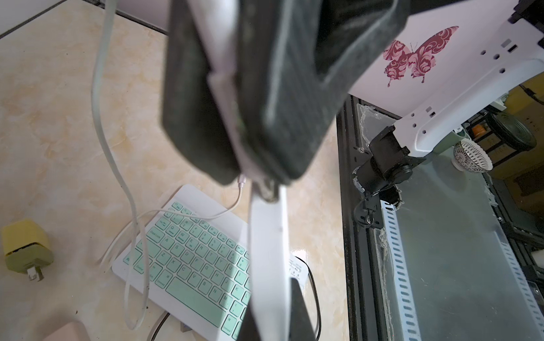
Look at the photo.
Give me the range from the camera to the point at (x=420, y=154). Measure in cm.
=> Looks like 36.7 cm.
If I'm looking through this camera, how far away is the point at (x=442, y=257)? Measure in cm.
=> About 49.1 cm.
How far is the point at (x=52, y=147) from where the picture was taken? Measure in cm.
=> I'd say 33.9 cm.
